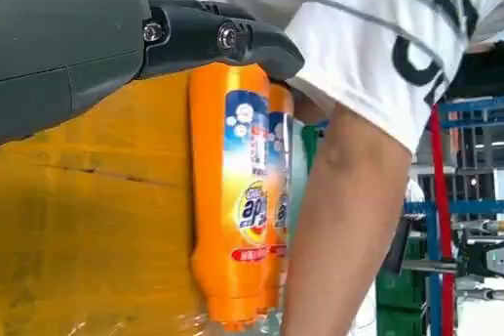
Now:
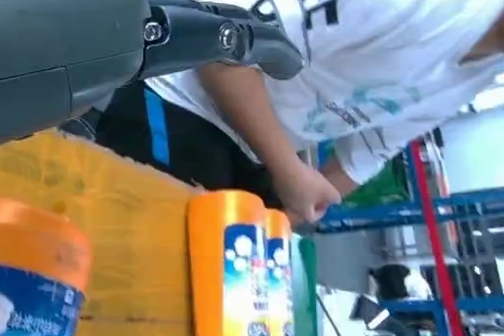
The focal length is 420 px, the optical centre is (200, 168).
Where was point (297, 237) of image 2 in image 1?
[300, 124]
